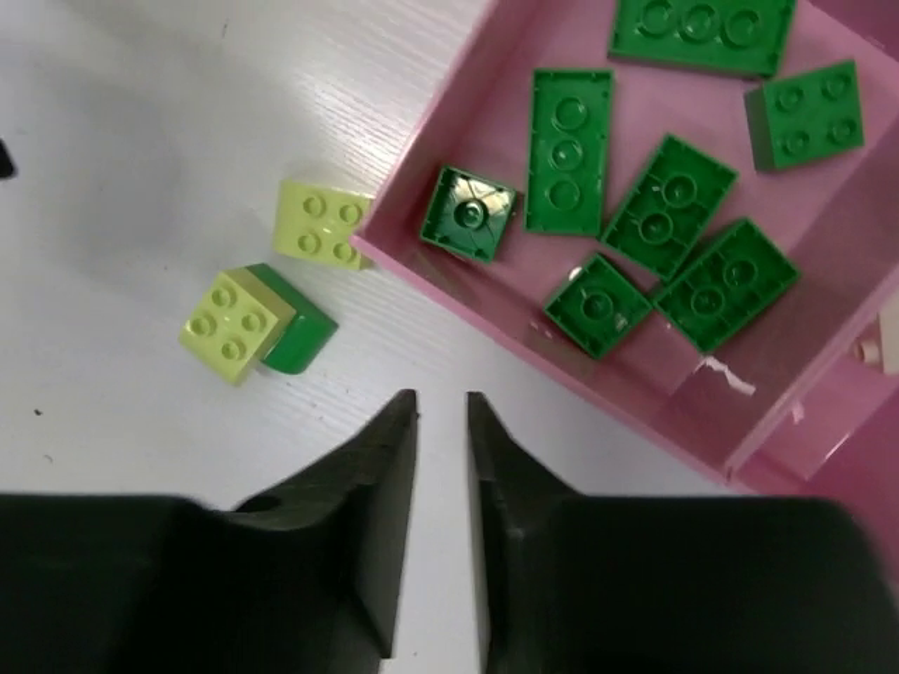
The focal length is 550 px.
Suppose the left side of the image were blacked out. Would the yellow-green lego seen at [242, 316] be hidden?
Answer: Yes.
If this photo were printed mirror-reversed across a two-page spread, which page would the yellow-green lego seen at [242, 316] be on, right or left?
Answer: Right.
